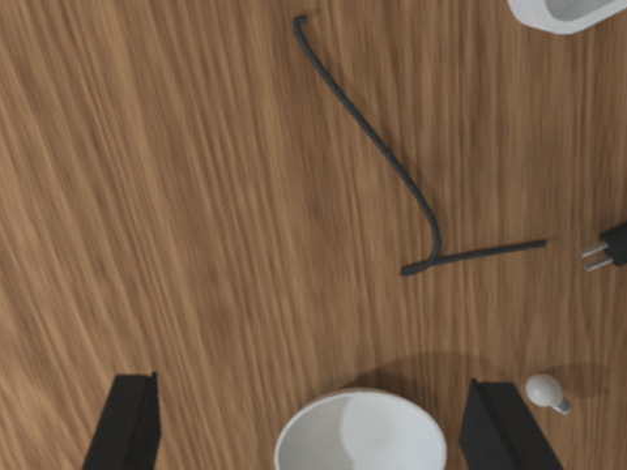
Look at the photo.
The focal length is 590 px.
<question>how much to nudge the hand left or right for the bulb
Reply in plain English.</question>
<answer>21.1 cm to the right to line up with the bulb.</answer>
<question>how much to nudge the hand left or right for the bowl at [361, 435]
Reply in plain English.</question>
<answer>7.6 cm to the right to line up with the bowl.</answer>
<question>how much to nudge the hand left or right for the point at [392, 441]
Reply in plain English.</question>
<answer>10.3 cm to the right to line up with the point at [392, 441].</answer>
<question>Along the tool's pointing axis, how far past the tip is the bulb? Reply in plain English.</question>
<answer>27.6 cm more.</answer>
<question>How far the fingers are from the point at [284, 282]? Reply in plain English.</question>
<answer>approx 33.4 cm</answer>
